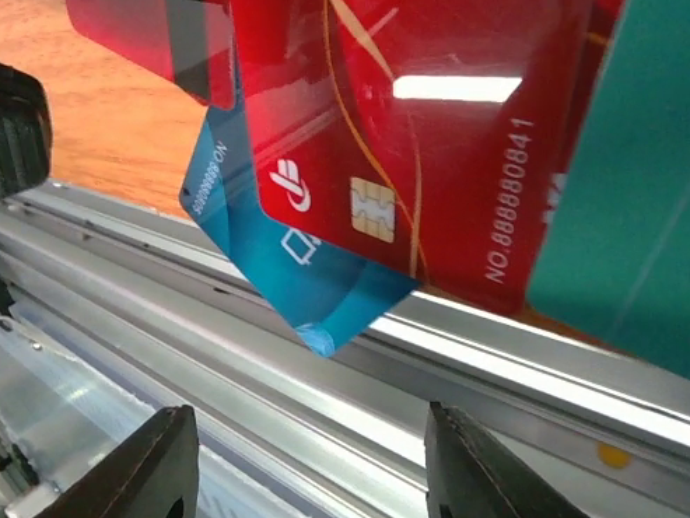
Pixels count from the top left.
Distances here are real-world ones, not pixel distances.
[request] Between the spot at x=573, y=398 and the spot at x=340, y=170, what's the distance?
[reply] 60 mm.
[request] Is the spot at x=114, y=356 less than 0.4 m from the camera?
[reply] Yes.
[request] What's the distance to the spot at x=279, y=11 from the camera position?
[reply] 82 mm.
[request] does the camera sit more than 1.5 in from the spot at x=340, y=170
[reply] Yes.
